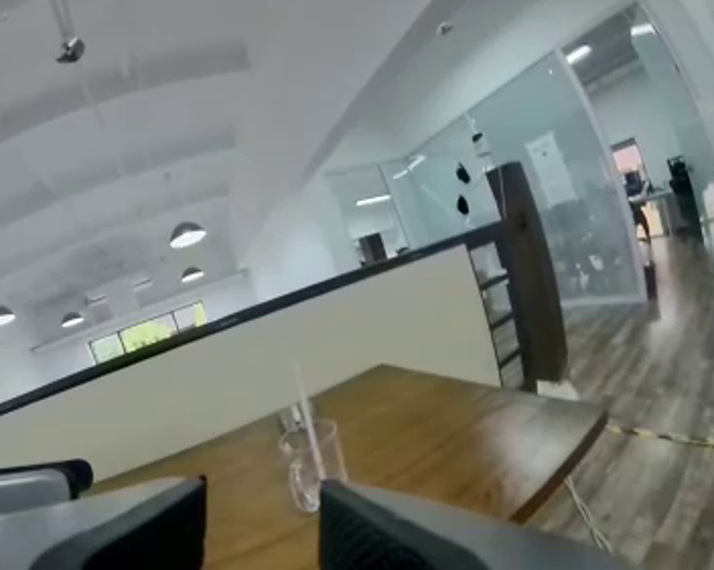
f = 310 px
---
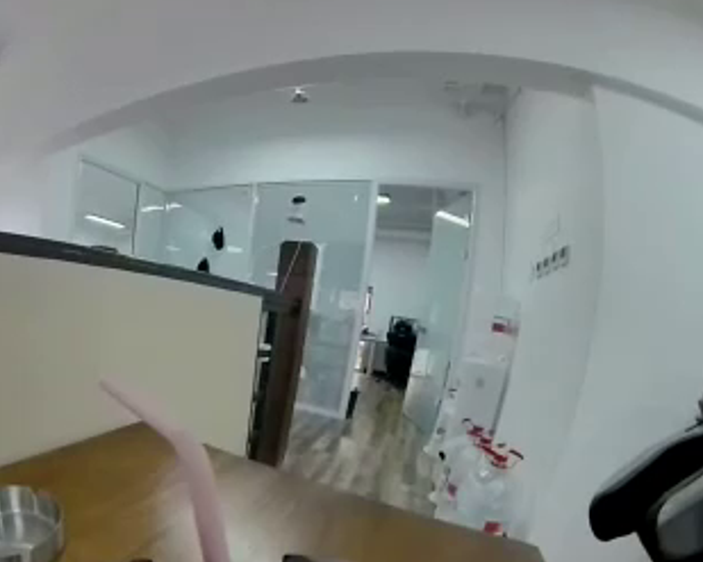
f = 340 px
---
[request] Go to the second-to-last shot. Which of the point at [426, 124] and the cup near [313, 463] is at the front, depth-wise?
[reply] The cup near [313, 463]
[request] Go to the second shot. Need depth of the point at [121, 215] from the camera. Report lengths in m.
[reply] About 3.46 metres
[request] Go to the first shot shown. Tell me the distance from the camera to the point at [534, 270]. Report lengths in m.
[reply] About 1.56 metres
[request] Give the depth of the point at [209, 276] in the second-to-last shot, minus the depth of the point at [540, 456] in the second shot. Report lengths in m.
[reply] 4.44 metres
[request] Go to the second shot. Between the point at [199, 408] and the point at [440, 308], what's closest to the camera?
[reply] The point at [199, 408]
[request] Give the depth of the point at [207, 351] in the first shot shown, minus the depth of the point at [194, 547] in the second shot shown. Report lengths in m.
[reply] 0.48 metres
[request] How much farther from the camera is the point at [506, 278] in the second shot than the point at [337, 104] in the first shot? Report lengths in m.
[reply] 0.69 metres
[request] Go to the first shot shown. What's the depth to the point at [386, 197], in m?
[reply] About 4.53 metres
